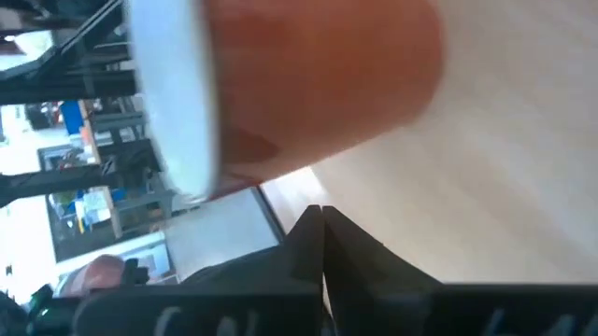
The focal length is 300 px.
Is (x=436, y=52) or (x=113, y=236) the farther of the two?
(x=113, y=236)

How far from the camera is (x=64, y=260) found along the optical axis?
331.4 cm

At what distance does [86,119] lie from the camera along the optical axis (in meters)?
3.325

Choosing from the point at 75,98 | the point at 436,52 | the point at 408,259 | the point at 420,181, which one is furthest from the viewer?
the point at 75,98

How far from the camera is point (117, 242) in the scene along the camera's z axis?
3.609 m

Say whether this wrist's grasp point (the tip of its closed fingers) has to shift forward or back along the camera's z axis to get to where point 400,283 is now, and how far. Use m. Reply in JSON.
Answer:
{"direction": "back", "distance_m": 0.054}

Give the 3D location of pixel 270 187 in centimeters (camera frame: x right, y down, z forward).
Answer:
(-3.8, 2.8, 42.4)

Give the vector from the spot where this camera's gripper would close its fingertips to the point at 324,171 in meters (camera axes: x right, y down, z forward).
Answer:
(0.012, -0.015, 0.143)

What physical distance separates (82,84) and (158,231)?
3.810m

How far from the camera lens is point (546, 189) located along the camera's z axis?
119 millimetres

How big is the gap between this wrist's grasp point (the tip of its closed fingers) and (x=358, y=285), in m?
0.048

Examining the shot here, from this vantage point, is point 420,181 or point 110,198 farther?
point 110,198

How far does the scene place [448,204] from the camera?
6.19 inches

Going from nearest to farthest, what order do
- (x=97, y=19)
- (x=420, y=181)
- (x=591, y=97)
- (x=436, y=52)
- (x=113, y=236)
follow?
(x=591, y=97) → (x=436, y=52) → (x=420, y=181) → (x=97, y=19) → (x=113, y=236)

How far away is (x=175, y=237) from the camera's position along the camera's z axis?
4.037 m

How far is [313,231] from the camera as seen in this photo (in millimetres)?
79

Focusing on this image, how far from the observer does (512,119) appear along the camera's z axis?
123 mm

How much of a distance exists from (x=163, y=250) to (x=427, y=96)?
14.028 feet

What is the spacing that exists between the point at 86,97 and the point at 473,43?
556mm

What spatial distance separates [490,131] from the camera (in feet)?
0.430

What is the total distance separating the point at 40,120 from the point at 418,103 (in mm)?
4173

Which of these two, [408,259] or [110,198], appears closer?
[408,259]

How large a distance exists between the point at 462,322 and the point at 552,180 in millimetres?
115

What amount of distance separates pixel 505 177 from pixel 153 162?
2.296 ft

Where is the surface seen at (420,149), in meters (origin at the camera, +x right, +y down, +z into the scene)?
(0.066, -0.009, 0.163)

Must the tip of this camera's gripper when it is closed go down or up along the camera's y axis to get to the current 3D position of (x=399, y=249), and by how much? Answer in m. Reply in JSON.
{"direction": "down", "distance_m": 0.035}

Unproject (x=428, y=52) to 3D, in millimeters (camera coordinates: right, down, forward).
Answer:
(58, -51, 134)
